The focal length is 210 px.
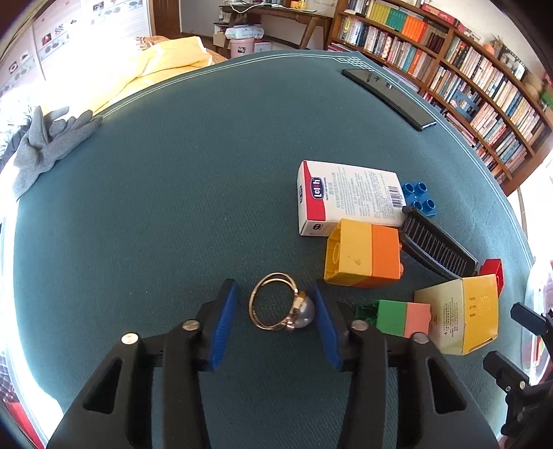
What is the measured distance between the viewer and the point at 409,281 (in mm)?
130

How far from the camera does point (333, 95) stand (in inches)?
8.93

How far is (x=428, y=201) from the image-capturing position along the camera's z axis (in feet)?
0.44

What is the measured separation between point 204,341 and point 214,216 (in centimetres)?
9.0

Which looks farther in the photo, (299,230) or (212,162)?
(212,162)

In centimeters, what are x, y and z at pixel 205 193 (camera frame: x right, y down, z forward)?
(-5.0, -2.8, 15.0)

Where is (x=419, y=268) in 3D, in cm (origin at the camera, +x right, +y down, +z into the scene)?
(11.3, 2.9, 13.4)

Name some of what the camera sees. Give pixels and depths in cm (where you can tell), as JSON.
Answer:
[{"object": "black comb", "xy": [436, 244], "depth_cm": 11.3}, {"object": "blue brick", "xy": [420, 199], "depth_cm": 13.8}, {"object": "yellow box", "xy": [463, 314]}, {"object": "pearl", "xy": [282, 306], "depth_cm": 12.1}, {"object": "yellow-orange block", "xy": [363, 254], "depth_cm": 10.6}, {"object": "green-pink block", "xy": [401, 318], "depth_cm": 9.1}]

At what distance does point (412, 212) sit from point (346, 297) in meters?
0.07

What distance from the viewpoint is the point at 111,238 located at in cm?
13.0

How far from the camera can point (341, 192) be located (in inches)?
5.02

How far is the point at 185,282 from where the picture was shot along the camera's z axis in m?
0.12

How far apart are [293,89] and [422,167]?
180mm

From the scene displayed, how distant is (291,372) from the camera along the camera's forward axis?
0.342 ft

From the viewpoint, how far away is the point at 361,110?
0.713ft

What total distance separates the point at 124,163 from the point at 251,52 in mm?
2377

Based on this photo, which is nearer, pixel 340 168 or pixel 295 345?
pixel 295 345
